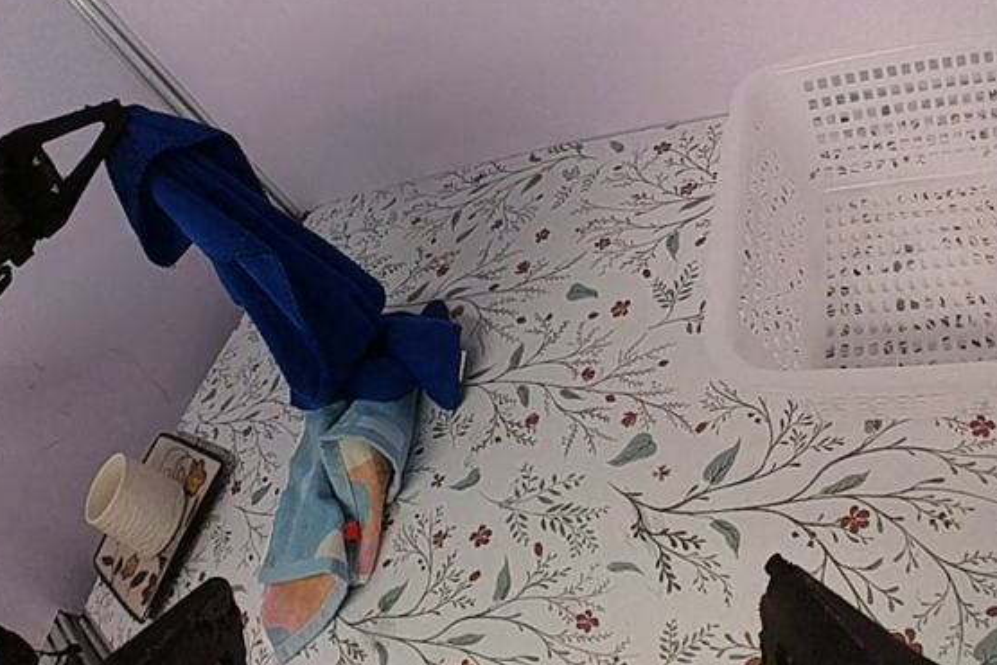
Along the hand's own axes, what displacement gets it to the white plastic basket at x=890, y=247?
You'd move 26.9 cm right, 3.1 cm down and 27.5 cm forward.

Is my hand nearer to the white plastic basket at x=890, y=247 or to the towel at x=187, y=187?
I'd say the towel.

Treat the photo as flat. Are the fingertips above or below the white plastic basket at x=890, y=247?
The fingertips appear below the white plastic basket at x=890, y=247 in the photo.

